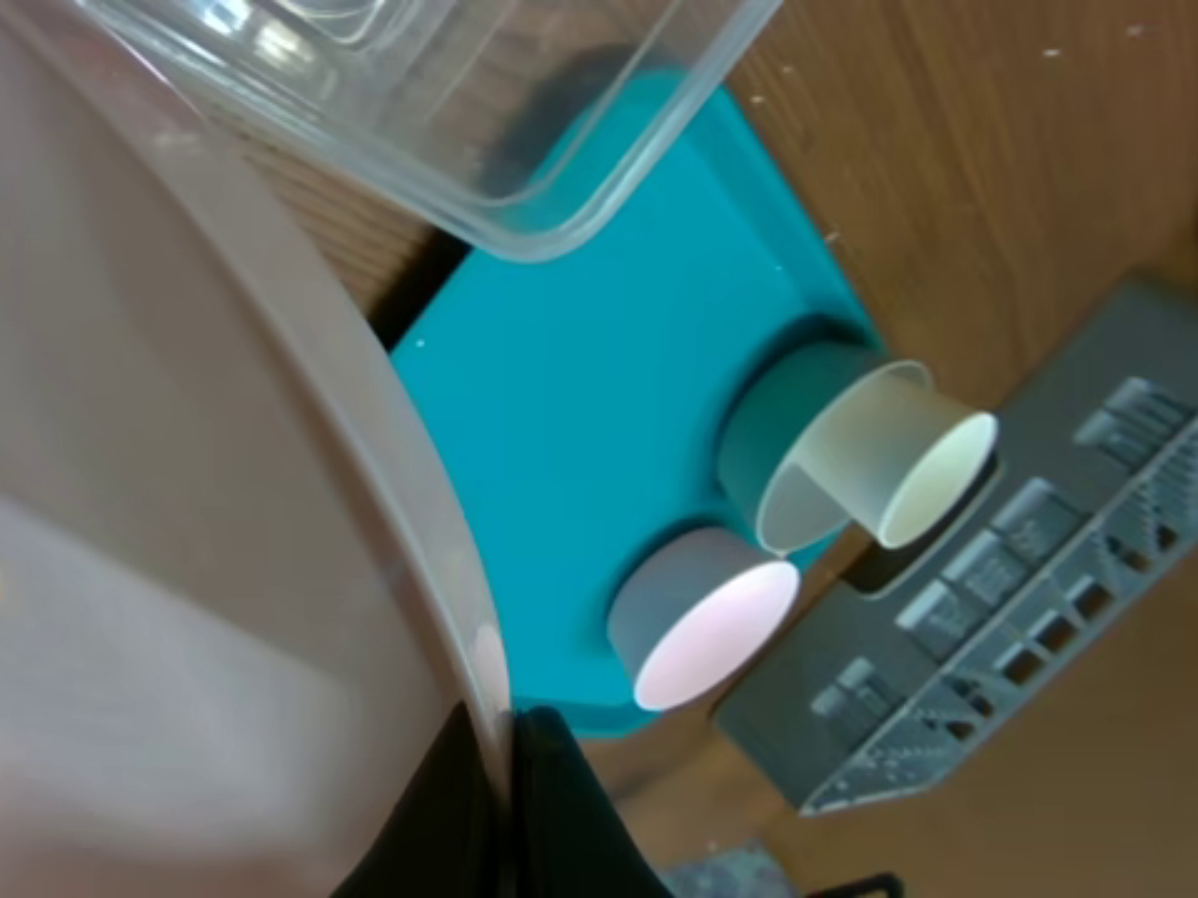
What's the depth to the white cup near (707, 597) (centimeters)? 43.2 cm
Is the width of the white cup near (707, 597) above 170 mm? no
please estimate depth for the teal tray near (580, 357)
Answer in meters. 0.334 m
